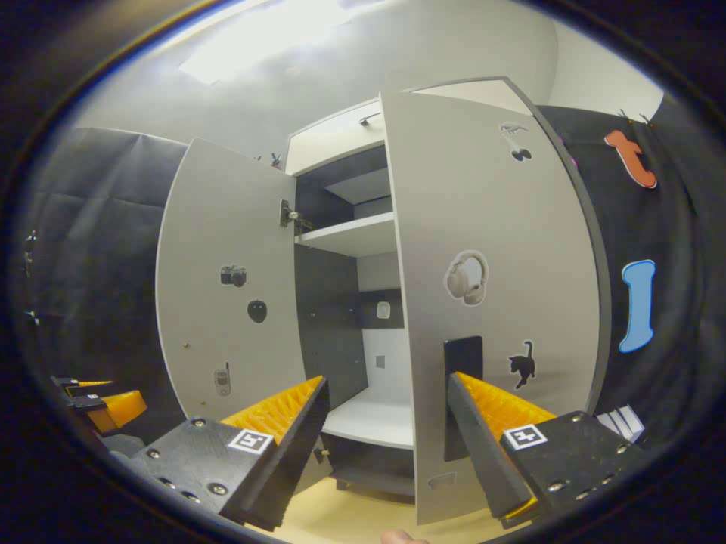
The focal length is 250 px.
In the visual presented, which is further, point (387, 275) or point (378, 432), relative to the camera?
point (387, 275)

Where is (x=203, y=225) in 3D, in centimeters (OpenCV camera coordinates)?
(-22.0, -7.2, 27.3)

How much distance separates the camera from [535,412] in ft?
0.240

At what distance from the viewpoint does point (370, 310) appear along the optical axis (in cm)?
66.6

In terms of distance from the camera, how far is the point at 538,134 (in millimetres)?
243

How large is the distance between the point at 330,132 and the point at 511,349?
521 millimetres

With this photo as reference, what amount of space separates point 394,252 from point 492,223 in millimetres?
430

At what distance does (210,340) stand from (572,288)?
463mm

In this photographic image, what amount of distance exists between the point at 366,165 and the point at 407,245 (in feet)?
1.041

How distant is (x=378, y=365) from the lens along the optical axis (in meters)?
0.639

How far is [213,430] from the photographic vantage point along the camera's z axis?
0.064 m

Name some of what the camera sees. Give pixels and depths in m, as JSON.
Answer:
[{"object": "cabinet", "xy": [354, 234], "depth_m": 0.452}]

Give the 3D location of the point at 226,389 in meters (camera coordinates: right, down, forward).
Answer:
(-0.193, 0.179, 0.257)

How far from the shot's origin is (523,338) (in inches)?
8.01

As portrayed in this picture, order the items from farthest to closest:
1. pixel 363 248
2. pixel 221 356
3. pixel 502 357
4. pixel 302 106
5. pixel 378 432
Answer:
pixel 302 106 > pixel 363 248 > pixel 378 432 > pixel 221 356 > pixel 502 357

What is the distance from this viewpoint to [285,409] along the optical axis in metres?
0.100

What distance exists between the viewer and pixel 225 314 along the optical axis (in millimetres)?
293

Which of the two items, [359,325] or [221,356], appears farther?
[359,325]
